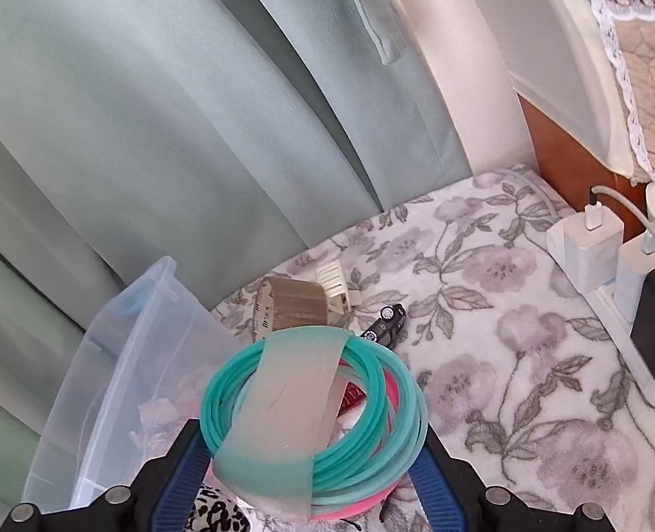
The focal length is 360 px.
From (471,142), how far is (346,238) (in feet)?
0.69

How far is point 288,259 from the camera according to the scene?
0.50m

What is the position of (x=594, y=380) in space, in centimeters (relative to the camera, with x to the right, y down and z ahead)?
(19.2, 6.9, 18.9)

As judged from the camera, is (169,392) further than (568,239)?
Yes

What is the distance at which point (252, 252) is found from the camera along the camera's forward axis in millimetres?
494

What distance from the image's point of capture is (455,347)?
278mm

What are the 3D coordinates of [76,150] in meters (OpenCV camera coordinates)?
(-0.285, -0.152, 0.324)

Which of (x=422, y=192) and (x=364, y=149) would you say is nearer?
(x=364, y=149)

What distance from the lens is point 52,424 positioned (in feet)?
0.96

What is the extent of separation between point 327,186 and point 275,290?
153 millimetres

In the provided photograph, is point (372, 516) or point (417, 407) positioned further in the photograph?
point (372, 516)

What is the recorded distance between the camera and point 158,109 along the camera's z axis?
331 millimetres

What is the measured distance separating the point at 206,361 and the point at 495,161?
430mm

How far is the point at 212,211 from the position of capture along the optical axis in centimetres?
43.3

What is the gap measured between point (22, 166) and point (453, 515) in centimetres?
50.8

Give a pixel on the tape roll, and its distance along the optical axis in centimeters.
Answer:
[292,305], 32.9 centimeters

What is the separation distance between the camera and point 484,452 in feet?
0.66

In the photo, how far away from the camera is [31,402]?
326mm
